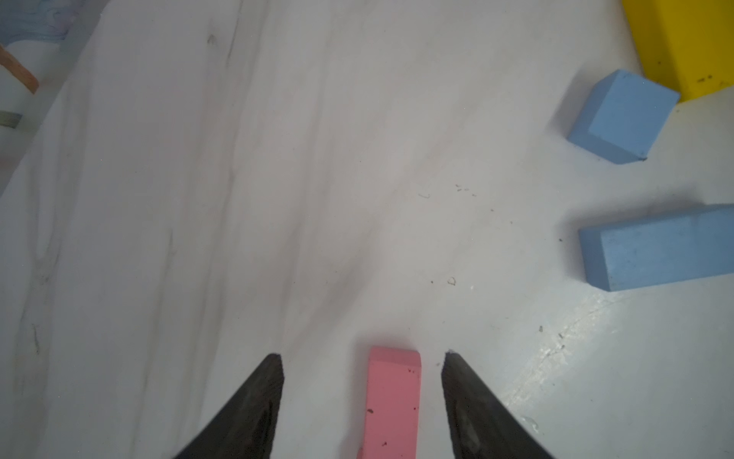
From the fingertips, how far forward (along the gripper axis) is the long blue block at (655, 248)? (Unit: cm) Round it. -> 4
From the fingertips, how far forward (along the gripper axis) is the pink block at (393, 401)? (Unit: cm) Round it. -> 2
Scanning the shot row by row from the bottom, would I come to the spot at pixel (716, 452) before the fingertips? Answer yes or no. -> yes
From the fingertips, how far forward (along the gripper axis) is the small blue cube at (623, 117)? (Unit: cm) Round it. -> 6
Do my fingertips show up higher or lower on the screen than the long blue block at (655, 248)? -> lower
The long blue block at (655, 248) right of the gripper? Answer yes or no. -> yes
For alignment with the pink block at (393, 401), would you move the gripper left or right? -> right
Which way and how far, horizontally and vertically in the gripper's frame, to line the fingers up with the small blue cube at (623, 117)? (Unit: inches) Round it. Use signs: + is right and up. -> (+5, +3)
